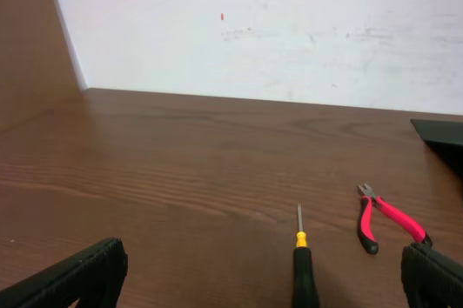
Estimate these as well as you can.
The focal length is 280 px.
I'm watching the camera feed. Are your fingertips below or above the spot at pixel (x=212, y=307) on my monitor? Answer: above
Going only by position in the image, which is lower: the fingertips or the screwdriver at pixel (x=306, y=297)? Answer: the screwdriver at pixel (x=306, y=297)
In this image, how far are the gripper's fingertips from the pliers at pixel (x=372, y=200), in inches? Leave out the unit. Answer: 11.5
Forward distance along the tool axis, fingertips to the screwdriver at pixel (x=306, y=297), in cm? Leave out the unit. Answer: 9.4
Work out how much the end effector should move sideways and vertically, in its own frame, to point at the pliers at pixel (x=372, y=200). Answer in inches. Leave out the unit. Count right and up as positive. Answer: 5.3, -5.2
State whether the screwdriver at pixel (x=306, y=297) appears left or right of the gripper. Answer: right
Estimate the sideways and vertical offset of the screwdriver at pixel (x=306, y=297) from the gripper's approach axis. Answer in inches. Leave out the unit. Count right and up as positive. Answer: 1.4, -5.7
